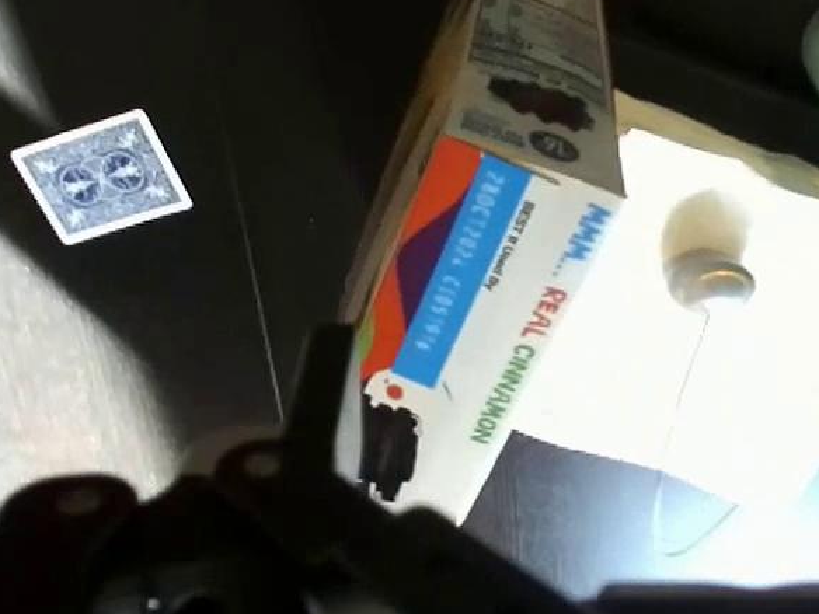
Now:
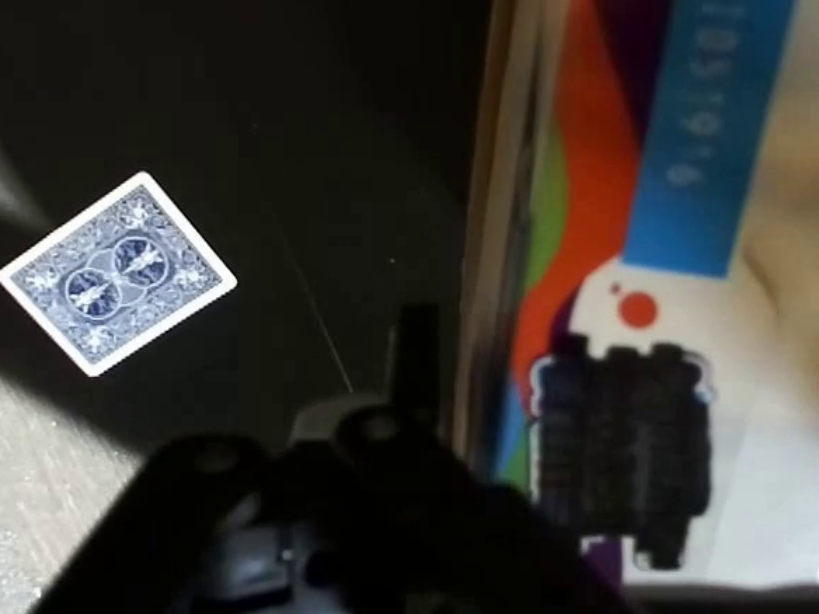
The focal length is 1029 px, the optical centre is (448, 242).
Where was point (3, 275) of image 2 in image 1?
[16, 154]
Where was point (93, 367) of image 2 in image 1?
[68, 237]
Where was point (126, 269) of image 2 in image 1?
[111, 174]
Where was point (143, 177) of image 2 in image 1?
[139, 113]
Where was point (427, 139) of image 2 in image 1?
[355, 142]
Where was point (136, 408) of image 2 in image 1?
[93, 274]
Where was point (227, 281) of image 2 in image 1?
[185, 202]
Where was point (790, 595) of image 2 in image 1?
on the gripper
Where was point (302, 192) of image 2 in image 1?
[255, 154]
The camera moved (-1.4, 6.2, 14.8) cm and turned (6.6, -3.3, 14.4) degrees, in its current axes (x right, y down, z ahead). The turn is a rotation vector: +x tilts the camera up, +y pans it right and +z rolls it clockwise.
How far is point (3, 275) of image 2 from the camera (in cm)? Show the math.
Same point in image 1: (16, 154)
Lens distortion: small
Corrected for the turn = (16, 154) rotated by (-6.6, 3.3, -14.4) degrees = (89, 373)
Parallax in y = 373 - 275 = 98 px
Pixels from centre = 373 - 242 = 131 px
Depth = (focal length * move down - pixels from centre * move ahead) / parallax = (1029 * 6.2 - 131 * 14.8) / 98 = (6379.8 - 1938.8) / 98 = 4441 / 98 = 45.3 cm
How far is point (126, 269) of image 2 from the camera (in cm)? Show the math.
Same point in image 1: (111, 174)
Lens distortion: small
Corrected for the turn = (111, 174) rotated by (-6.6, 3.3, -14.4) degrees = (182, 369)
Parallax in y = 369 - 269 = 100 px
Pixels from centre = 369 - 242 = 127 px
Depth = (focal length * move down - pixels from centre * move ahead) / parallax = (1029 * 6.2 - 127 * 14.8) / 100 = (6379.8 - 1879.6) / 100 = 4500.2 / 100 = 45.0 cm
